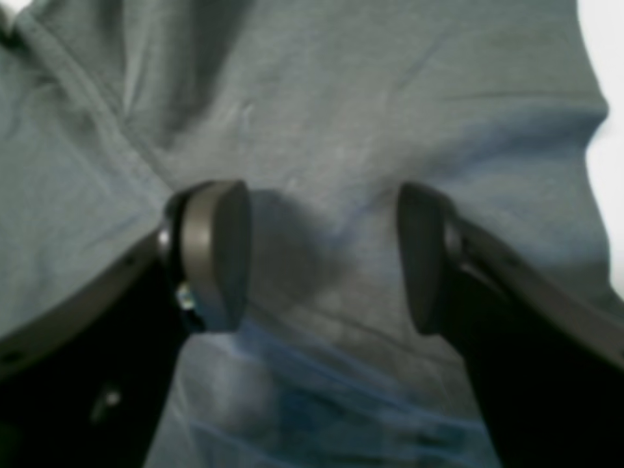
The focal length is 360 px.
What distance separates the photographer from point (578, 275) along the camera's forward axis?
106mm

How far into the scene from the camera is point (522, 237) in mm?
108

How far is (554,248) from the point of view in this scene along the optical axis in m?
0.106

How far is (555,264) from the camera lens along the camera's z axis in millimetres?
107
